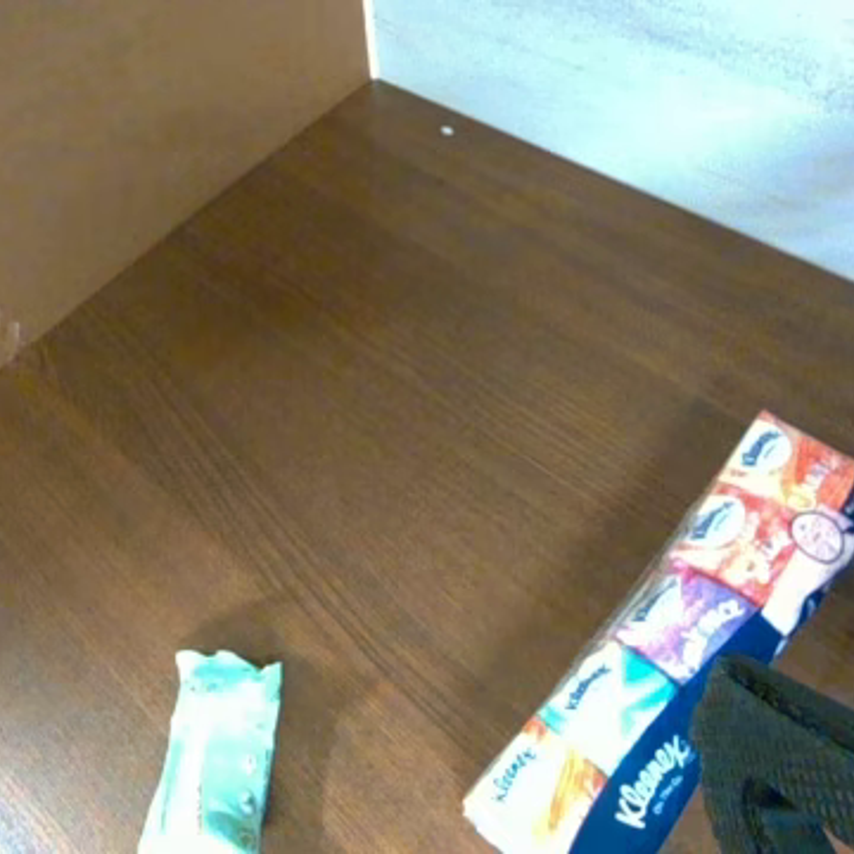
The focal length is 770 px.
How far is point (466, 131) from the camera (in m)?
0.68
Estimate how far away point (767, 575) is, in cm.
36.9
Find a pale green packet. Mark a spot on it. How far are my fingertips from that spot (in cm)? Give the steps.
Where the fingertips would meet: at (316, 701), depth ≈ 9.5 cm
Pale green packet: at (214, 781), depth ≈ 38.1 cm
Ahead = object depth − fingertip depth = 38.1 − 9.5 = 28.6 cm
Right of the fingertips ≈ -5.3 cm
Down from the fingertips ≈ 14.1 cm
Total distance = √(ahead² + right² + down²) = √(28.6² + (-5.3)² + 14.1²) = 32.3 cm
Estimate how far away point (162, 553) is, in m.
0.50
